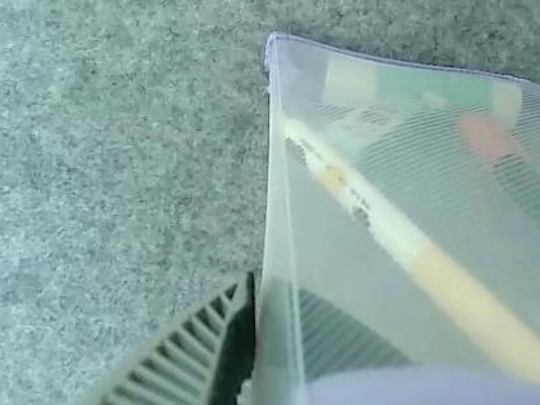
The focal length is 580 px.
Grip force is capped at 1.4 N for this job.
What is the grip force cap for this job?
1.4 N
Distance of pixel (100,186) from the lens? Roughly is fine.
265 millimetres
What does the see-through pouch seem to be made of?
Fine, translucent mesh
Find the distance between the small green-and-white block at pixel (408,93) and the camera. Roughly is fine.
245 millimetres
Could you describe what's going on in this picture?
A translucent whitish pouch lies on a speckled grey surface, with a pale pen-like stick, a green-and-white item and something reddish visible inside. A ribbed gripper finger reaches in from the bottom, close to the pouch's edge.
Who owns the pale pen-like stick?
The photo can't tell me that.
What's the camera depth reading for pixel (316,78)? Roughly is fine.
250 millimetres
